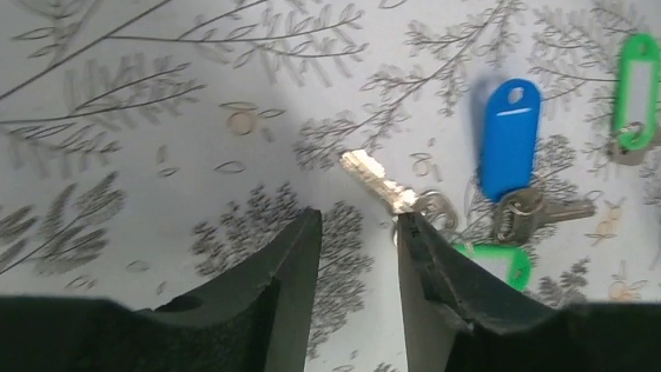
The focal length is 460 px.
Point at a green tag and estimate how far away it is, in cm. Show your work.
Location: (639, 77)
Edges: (633, 150), (641, 35)
Size in pixels = sqrt((641 - 633)**2 + (150 - 35)**2) = 115 px
Real size ~ 4.8 cm
Depth = focal length * real size / size in pixels = 460 * 4.8 / 115 = 19.2 cm
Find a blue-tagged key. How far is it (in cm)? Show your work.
Location: (513, 108)
Edges: (503, 194), (516, 79)
Size in pixels = sqrt((516 - 503)**2 + (194 - 79)**2) = 116 px
Real size ~ 4.4 cm
Depth = focal length * real size / size in pixels = 460 * 4.4 / 116 = 17.4 cm
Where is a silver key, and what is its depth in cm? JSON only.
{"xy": [523, 211], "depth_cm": 18.0}
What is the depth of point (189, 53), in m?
0.131
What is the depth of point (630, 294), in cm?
21.5
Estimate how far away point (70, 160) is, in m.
0.125
